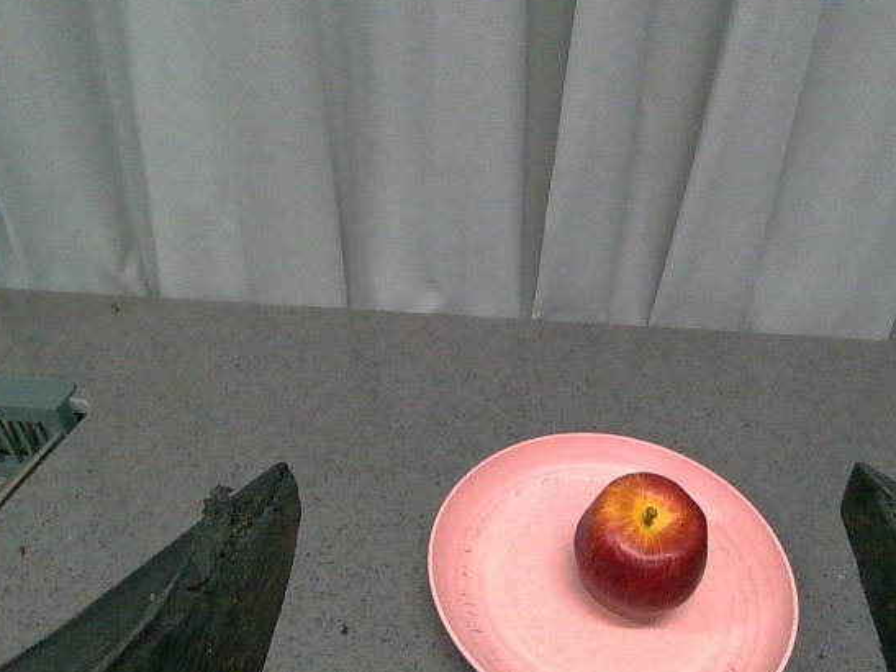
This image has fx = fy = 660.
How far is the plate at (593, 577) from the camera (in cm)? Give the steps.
Real size ~ 22.1 cm
Edges: (445, 503), (780, 671)
Size in the image = sqrt((780 - 445)**2 + (671 - 503)**2) = 375 px
Distance from the camera = focal length * real size / size in the image = 660 * 22.1 / 375 = 38.9 cm
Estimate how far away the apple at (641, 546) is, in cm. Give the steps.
Real size ~ 8.0 cm
Edges: (592, 596), (690, 499)
Size in the image = sqrt((690 - 592)**2 + (596 - 499)**2) = 138 px
Distance from the camera = focal length * real size / size in the image = 660 * 8.0 / 138 = 38.3 cm
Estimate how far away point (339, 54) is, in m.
0.575
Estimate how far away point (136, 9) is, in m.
0.551
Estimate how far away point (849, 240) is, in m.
0.651
